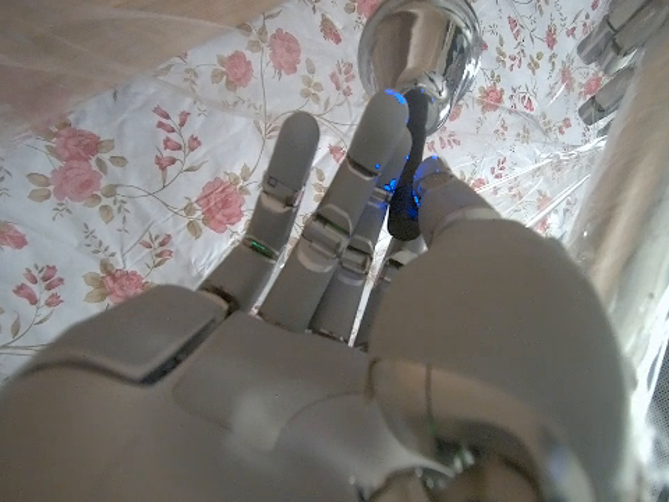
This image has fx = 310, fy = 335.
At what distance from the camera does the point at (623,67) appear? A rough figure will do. 206 mm.
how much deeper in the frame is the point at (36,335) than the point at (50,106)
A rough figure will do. 64 mm.
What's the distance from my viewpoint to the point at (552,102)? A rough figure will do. 894 mm.
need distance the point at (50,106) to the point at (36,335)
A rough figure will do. 299 mm.
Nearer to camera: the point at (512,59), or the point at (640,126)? The point at (640,126).
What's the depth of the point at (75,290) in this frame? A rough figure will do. 499 mm.
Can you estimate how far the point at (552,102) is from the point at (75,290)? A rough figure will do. 1208 mm.
